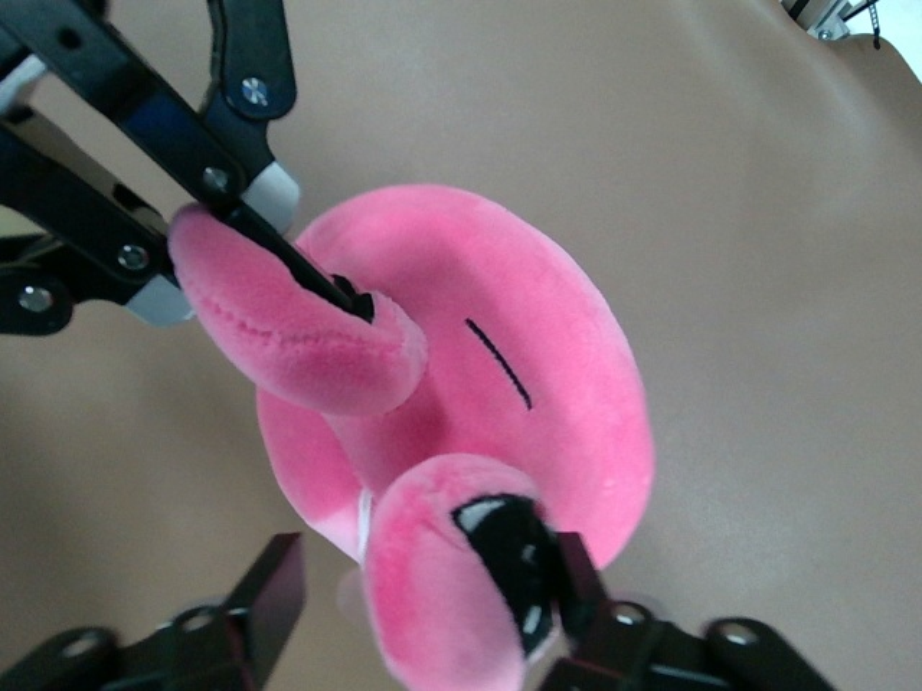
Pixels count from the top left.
end-effector offset to the pink toy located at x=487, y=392:
right 1.8 cm, up 4.3 cm, forward 2.2 cm
